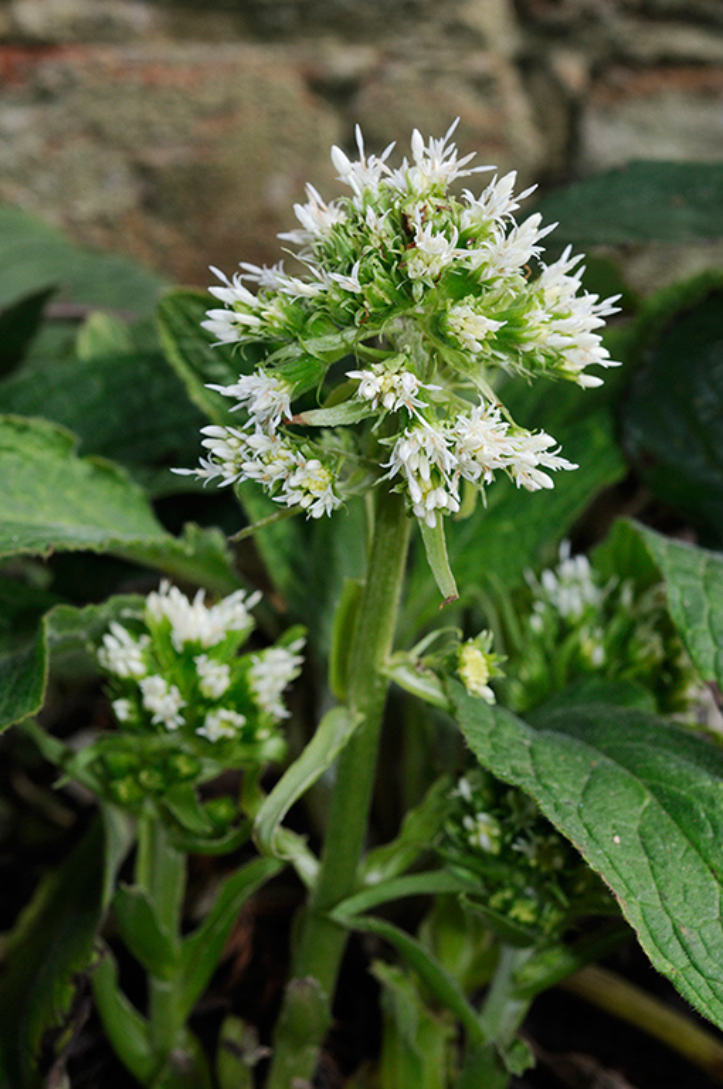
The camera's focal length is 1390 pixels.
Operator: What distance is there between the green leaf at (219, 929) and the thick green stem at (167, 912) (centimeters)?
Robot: 1.6 centimeters
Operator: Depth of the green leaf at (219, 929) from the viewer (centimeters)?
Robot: 27.0 centimeters
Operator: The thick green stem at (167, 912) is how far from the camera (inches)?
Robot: 11.1 inches
